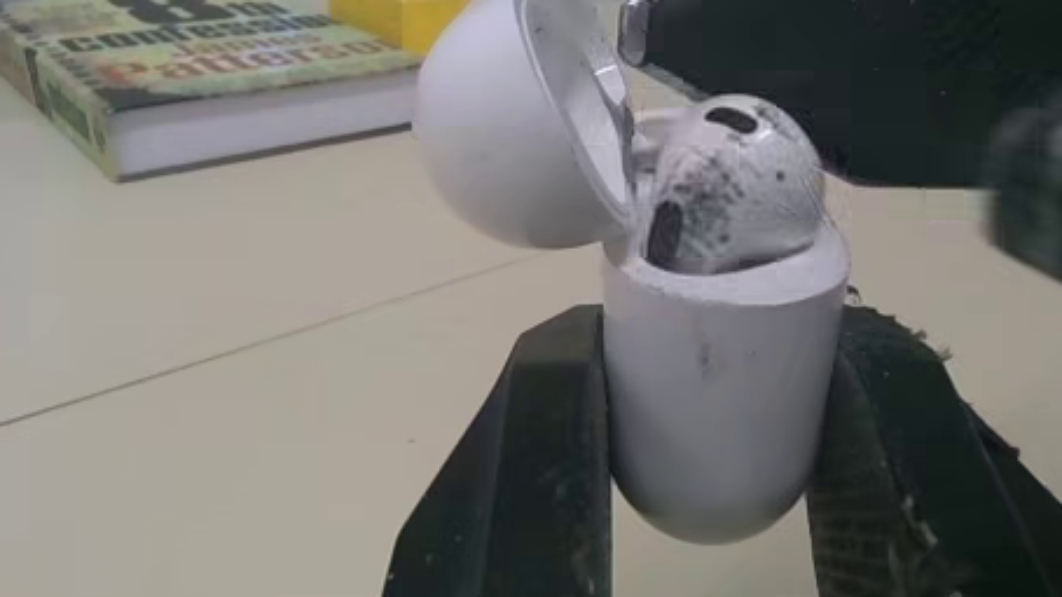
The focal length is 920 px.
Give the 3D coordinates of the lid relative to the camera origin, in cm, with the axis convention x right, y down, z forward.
(-0.9, -1.0, 6.7)
